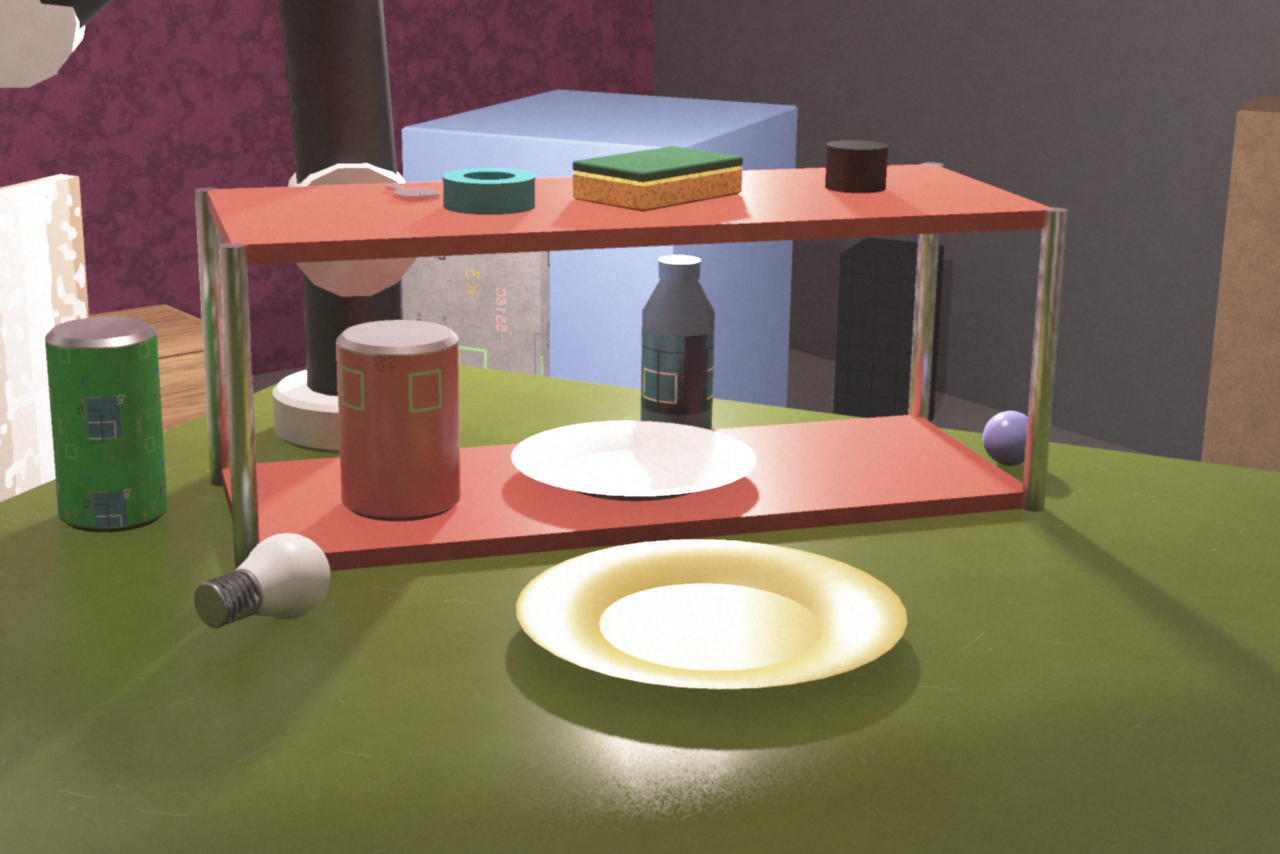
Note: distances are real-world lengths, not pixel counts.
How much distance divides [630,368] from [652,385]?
1.559 metres

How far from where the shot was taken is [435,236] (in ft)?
3.574

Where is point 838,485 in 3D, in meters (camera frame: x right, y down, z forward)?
(0.129, 0.038, 1.255)

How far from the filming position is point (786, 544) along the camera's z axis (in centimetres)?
118.1

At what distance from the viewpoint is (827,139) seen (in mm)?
5100

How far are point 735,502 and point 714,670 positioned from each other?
245 millimetres

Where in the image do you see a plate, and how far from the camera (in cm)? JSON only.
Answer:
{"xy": [633, 459], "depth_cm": 128.9}

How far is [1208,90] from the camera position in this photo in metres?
4.169

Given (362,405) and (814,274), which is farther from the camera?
(814,274)

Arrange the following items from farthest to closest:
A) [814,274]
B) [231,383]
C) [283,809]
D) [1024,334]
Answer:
[814,274] > [1024,334] > [231,383] > [283,809]

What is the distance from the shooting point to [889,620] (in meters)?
1.033

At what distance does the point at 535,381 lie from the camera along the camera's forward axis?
153.0 centimetres

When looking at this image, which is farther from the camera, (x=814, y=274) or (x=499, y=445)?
(x=814, y=274)

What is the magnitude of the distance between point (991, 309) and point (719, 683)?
391.6 centimetres

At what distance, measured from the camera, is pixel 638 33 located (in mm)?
5540

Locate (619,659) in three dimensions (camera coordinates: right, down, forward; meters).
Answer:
(-0.010, 0.119, 0.985)

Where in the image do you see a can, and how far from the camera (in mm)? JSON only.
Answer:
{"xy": [399, 419], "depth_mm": 1154}

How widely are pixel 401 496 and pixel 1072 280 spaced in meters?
3.593

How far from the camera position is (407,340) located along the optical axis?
1159mm
